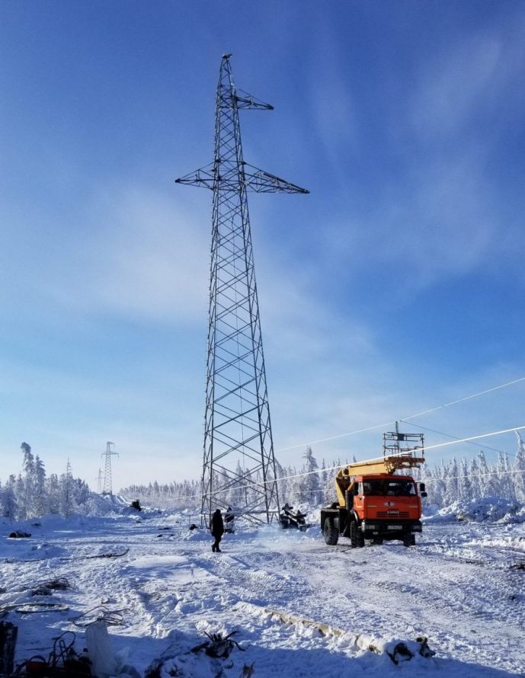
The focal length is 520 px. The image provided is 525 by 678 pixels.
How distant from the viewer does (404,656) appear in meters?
6.12

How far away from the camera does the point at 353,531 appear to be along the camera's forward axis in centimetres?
2028

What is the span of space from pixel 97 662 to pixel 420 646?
149 inches

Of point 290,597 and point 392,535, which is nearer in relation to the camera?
point 290,597

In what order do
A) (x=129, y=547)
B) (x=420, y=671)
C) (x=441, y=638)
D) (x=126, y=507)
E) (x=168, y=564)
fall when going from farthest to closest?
(x=126, y=507), (x=129, y=547), (x=168, y=564), (x=441, y=638), (x=420, y=671)

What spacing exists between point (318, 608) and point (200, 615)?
213cm

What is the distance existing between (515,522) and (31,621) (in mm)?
36128

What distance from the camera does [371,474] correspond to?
2098cm

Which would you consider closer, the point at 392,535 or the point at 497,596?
the point at 497,596

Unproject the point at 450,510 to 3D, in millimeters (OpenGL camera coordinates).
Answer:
(15362, -14025, -42531)

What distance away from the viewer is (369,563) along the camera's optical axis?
15.4 m

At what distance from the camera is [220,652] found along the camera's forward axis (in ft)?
21.6

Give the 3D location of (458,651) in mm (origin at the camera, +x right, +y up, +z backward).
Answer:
(2518, -4021, -6699)

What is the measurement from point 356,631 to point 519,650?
212 centimetres

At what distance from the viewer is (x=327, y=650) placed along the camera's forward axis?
6.68 meters

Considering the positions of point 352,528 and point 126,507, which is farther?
point 126,507

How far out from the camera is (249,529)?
33.0 meters

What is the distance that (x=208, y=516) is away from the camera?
3225 centimetres

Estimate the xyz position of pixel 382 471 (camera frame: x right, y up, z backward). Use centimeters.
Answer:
(510, -563, -2220)

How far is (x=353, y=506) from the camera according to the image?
20.9 meters

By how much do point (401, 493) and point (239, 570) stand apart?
829 cm

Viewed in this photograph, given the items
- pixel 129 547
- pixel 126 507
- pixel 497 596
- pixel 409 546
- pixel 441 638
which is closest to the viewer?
pixel 441 638

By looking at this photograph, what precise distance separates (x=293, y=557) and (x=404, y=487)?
5.53m
